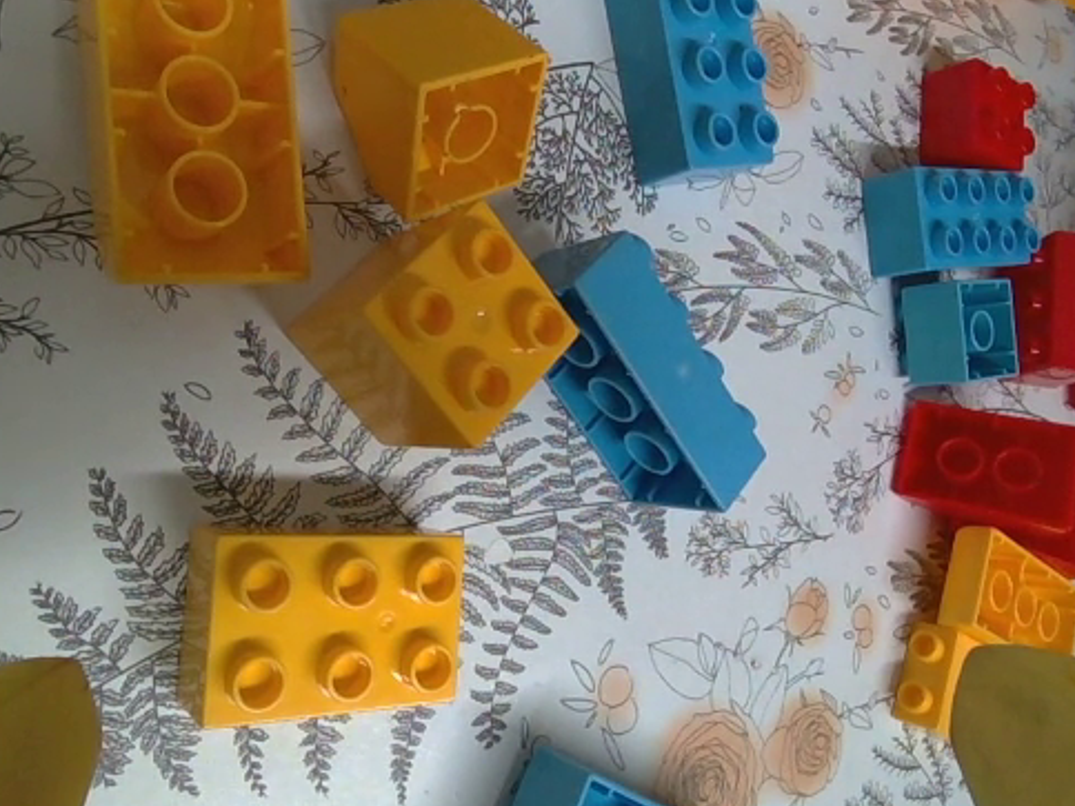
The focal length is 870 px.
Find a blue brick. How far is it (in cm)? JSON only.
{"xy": [680, 5], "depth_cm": 20.4}
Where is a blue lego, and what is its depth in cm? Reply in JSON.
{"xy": [645, 394], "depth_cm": 18.0}
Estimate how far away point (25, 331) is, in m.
0.15
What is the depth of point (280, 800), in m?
0.17
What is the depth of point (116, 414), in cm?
15.3
